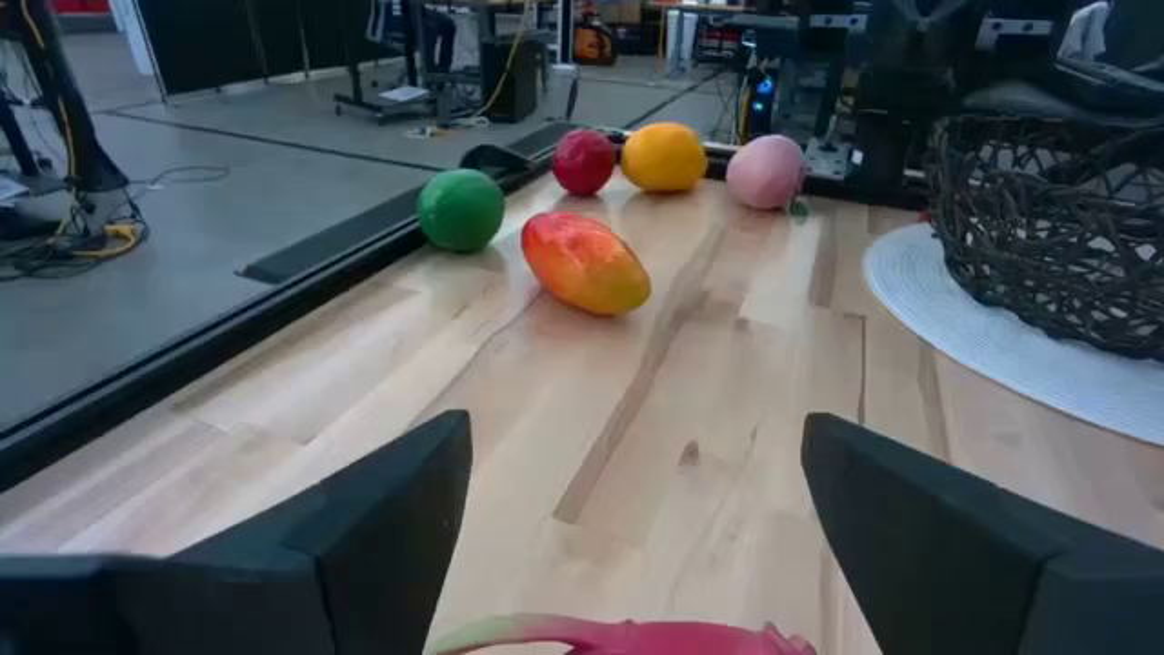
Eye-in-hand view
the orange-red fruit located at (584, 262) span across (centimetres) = 6
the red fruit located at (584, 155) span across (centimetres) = 6
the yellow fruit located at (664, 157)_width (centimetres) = 9
